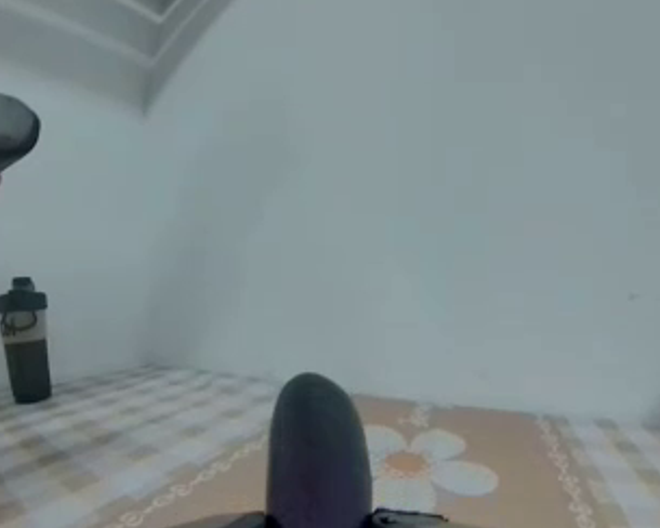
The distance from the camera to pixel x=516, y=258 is 0.448 meters.
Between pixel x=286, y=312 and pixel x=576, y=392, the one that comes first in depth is pixel x=576, y=392.
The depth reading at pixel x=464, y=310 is 0.470 meters.
